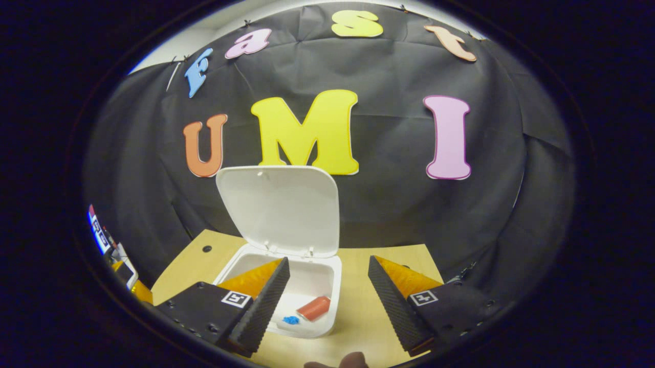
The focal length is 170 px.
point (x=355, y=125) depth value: 438 millimeters
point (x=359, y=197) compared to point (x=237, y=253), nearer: point (x=237, y=253)
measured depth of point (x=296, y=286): 342 millimeters
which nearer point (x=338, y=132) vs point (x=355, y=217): point (x=338, y=132)
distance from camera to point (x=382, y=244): 611 millimeters
